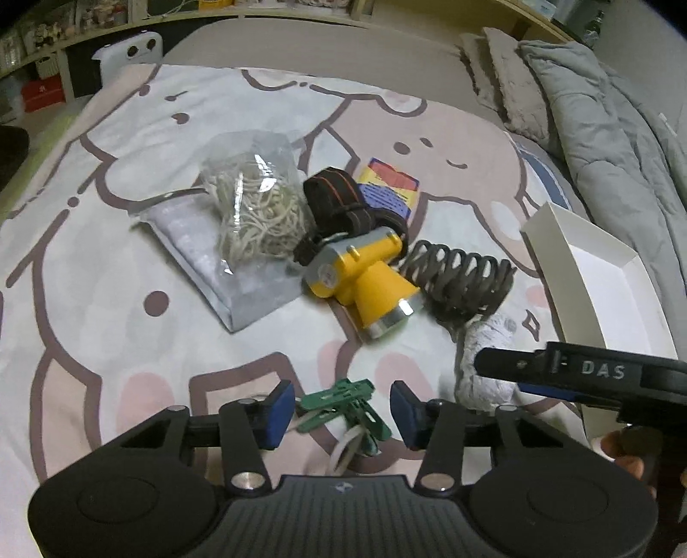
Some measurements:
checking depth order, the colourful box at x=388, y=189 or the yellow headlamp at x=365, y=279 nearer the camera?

the yellow headlamp

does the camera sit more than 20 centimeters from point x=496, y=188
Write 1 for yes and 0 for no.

1

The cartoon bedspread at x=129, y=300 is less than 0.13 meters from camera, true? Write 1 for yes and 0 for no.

0

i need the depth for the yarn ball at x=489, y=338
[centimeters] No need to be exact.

23 centimeters

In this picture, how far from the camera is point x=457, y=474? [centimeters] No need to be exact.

6 centimeters

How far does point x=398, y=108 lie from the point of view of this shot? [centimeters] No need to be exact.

42 centimeters

